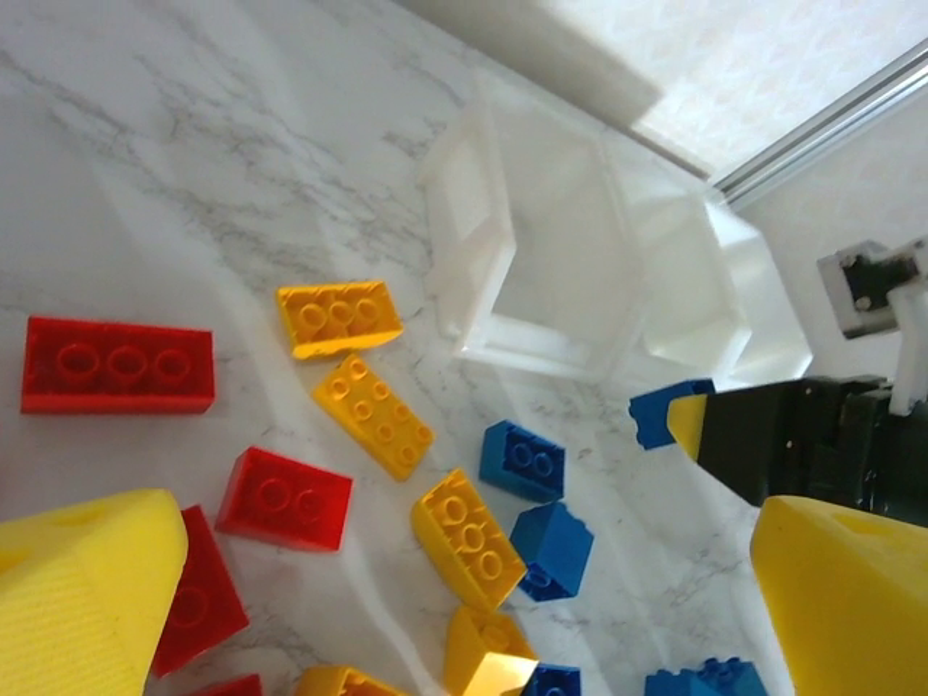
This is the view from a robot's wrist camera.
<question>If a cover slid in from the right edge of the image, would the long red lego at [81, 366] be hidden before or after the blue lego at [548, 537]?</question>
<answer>After.</answer>
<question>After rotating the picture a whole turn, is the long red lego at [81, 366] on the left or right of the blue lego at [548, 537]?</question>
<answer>Left.</answer>
